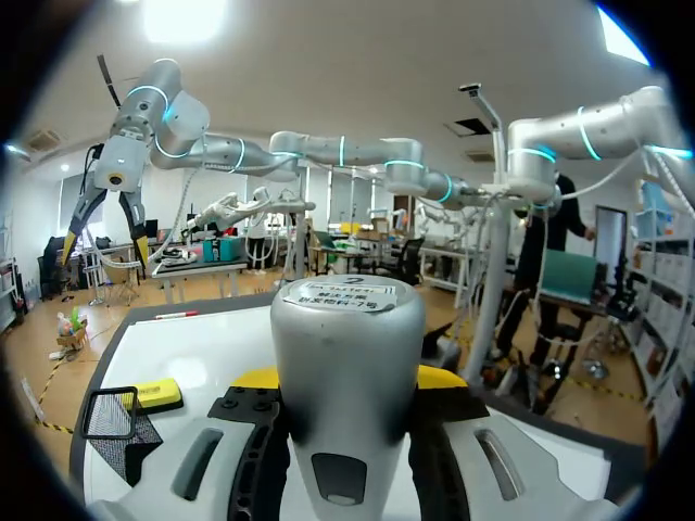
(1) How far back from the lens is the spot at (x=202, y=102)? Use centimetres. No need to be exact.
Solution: That's 191 centimetres.
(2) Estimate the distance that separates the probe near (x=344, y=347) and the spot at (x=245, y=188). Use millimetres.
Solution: Looks like 5487 millimetres.
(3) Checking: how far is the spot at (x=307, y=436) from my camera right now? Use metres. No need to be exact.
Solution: Close to 0.07 metres.
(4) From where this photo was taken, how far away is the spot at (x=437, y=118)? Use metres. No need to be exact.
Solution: Around 2.57 metres.
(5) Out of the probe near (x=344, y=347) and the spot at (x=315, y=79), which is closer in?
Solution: That's the probe near (x=344, y=347).
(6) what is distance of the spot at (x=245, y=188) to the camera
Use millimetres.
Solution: Close to 4612 millimetres.
